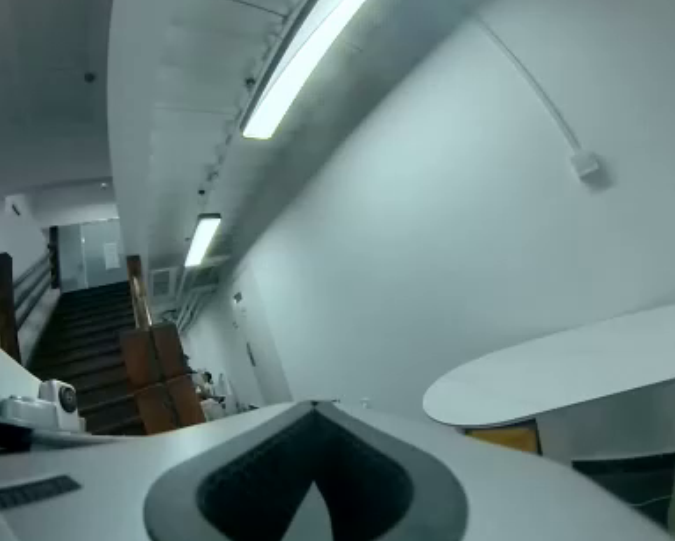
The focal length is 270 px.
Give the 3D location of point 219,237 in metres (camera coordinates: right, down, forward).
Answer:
(-1.534, -0.443, 3.268)

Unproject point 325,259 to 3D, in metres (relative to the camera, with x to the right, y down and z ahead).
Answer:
(-0.094, -0.081, 2.027)

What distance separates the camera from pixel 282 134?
6.533ft

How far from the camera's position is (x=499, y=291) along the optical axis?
1.138m

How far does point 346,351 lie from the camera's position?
2.029 meters

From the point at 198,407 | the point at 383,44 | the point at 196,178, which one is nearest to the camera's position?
the point at 198,407

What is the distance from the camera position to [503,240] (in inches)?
43.02

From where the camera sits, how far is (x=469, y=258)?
48.11 inches

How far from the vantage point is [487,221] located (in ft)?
3.711

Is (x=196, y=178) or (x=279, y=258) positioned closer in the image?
(x=196, y=178)

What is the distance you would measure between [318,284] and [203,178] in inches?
53.30

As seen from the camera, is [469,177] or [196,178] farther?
[196,178]

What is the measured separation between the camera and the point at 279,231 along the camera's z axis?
2448mm

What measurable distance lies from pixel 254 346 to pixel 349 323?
2009 mm

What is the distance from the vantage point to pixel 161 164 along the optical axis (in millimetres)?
1692

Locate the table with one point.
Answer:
(607, 349)

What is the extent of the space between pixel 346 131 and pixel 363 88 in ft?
0.953

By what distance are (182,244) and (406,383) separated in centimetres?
292.7
